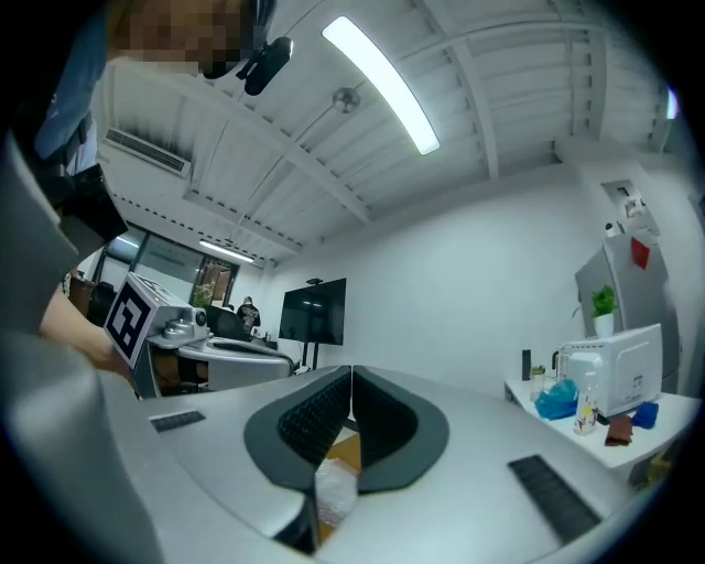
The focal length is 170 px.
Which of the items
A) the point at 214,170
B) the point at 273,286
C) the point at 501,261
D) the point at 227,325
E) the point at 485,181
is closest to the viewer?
the point at 227,325

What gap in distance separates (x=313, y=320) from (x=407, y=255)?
1.254m

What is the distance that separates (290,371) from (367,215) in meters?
2.273

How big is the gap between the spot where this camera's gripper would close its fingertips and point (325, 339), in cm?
163.4

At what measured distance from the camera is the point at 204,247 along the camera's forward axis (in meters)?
2.984

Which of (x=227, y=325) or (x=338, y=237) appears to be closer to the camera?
(x=227, y=325)

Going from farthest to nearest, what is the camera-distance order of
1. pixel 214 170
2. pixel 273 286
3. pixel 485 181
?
1. pixel 273 286
2. pixel 214 170
3. pixel 485 181

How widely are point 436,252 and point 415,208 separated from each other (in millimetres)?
671

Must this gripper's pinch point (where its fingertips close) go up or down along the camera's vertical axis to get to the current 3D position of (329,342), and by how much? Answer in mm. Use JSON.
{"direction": "down", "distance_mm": 555}

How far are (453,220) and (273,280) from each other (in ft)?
12.239

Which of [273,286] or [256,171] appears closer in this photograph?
[256,171]

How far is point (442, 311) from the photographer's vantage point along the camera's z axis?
1325 millimetres

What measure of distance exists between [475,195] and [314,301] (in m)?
2.115

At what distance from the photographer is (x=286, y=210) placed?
235.3 centimetres

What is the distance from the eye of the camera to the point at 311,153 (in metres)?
1.492

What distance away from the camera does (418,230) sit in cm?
172.5

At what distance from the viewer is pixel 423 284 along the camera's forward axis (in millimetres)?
1513

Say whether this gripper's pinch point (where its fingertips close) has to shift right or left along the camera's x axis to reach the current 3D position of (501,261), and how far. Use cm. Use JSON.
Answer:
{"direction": "right", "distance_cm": 124.3}

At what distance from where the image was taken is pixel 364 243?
7.236 ft

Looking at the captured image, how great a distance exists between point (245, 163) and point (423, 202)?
220.0cm

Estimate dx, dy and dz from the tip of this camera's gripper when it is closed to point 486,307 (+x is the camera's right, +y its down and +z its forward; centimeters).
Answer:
(106.7, 16.3, 99.2)

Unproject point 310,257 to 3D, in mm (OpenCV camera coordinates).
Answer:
(-773, -429, 2981)

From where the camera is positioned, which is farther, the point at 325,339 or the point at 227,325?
the point at 325,339

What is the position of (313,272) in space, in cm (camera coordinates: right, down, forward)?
(-65.4, -13.4, 275.5)

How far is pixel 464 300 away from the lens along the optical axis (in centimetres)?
123.1

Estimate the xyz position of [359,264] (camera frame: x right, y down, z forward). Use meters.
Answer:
(0.096, -0.202, 2.135)

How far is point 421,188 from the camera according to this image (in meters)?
1.803
